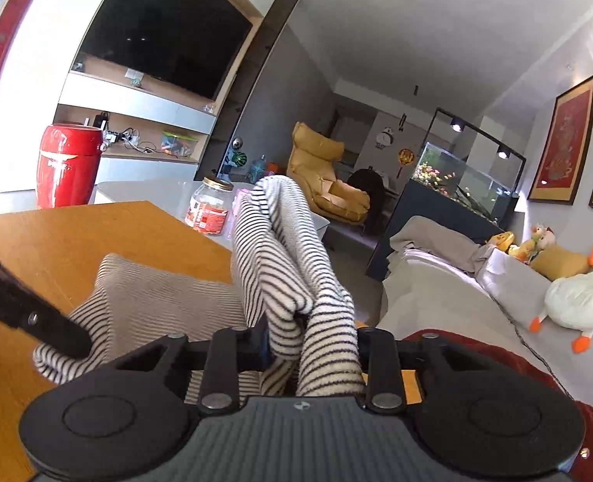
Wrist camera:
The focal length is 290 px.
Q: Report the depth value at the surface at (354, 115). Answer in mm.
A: ~5853 millimeters
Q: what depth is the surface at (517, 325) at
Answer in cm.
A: ~98.3 centimeters
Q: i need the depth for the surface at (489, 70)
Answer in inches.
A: ~85.0 inches
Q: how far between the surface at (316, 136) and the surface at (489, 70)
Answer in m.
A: ~2.107 meters
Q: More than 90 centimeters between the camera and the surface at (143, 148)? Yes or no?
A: yes
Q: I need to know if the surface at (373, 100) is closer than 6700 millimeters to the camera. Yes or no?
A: yes
